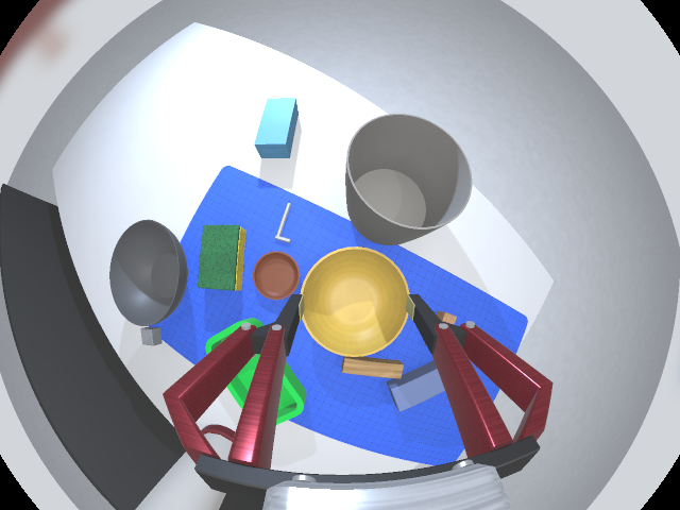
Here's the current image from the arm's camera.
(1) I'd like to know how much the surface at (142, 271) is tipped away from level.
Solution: 44 degrees
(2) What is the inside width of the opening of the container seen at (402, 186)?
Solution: 13.2 centimetres
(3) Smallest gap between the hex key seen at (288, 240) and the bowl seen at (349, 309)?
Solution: 6.0 centimetres
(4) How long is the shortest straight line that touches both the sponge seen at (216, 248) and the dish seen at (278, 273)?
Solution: 1.8 centimetres
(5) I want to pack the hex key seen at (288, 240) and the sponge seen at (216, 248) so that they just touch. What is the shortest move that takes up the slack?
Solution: 4.5 centimetres
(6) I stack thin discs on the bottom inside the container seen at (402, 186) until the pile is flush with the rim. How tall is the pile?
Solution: 12.1 centimetres
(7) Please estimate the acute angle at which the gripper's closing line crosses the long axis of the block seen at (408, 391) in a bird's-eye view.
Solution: 21 degrees
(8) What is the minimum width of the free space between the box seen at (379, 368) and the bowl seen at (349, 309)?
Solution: 1.2 centimetres
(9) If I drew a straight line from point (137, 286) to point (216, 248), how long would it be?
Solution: 16.6 centimetres
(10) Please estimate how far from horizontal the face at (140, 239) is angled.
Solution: 62 degrees
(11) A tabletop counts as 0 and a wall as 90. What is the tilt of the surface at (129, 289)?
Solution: 61 degrees
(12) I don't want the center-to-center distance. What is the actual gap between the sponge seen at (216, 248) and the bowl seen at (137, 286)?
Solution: 1.5 centimetres
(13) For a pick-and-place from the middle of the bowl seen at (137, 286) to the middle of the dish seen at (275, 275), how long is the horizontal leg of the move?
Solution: 18.6 centimetres
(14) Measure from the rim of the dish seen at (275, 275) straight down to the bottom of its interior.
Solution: 0.8 centimetres
